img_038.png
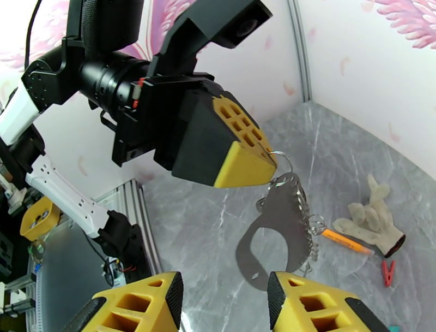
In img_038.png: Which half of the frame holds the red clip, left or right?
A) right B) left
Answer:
A
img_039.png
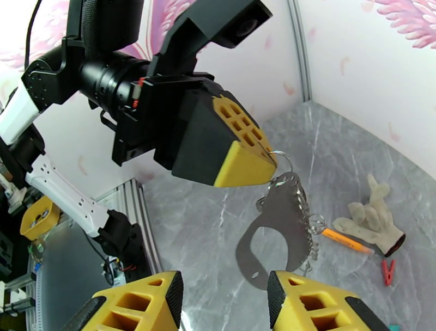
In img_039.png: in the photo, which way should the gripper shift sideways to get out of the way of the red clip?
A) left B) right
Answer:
A
